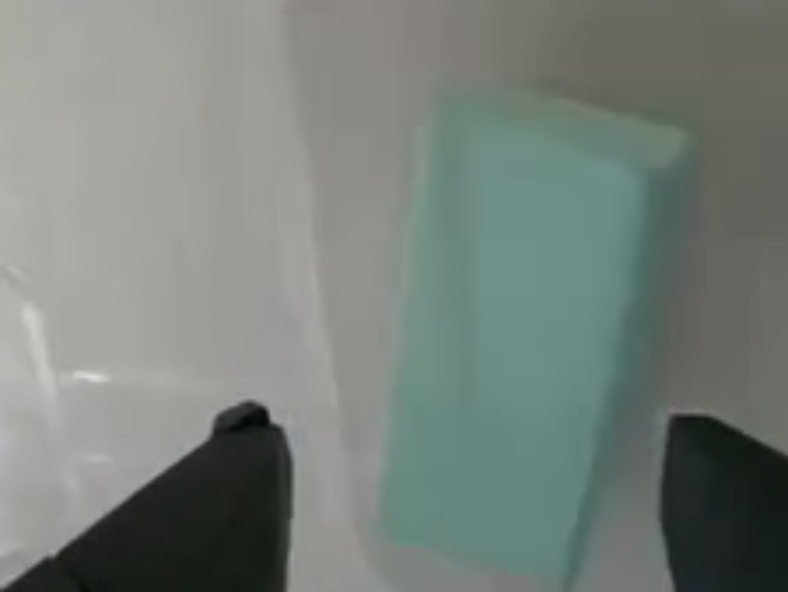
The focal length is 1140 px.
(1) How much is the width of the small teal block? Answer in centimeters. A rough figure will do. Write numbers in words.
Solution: three centimetres
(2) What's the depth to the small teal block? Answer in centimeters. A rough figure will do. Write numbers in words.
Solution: fourteen centimetres
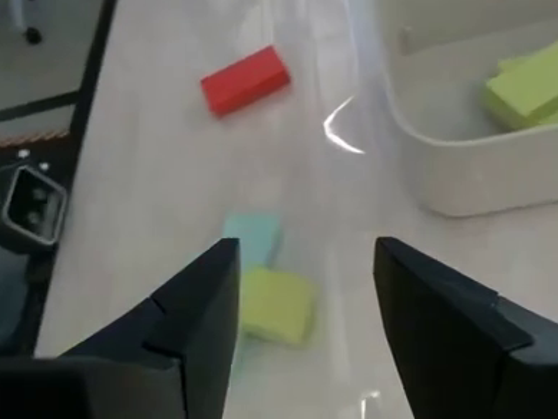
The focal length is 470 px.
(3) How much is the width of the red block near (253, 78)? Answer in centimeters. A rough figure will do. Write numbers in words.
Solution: three centimetres
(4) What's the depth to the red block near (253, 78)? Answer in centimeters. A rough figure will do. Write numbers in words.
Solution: thirty-three centimetres
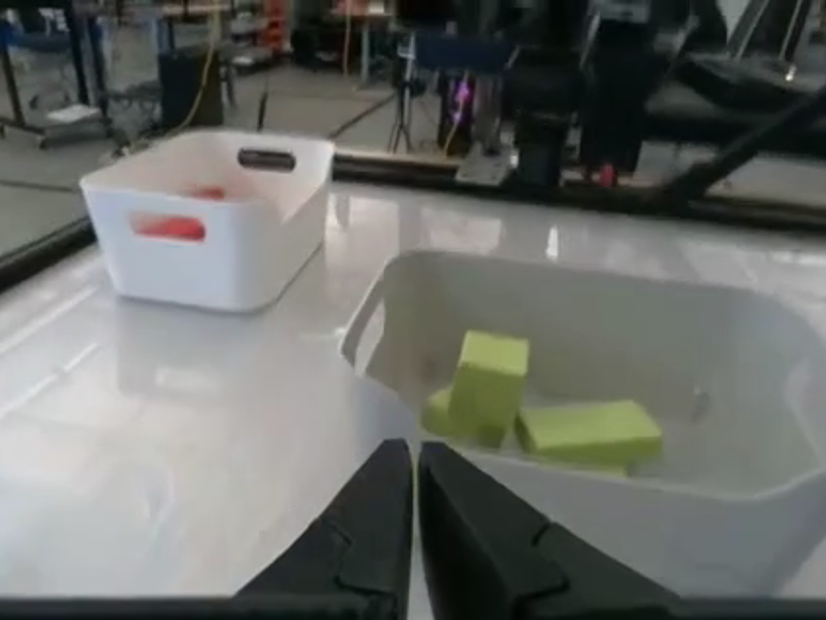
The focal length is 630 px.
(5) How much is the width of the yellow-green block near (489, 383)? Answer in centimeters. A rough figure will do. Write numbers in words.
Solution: three centimetres
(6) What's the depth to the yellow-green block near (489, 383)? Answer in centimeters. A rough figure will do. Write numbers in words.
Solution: twenty-nine centimetres
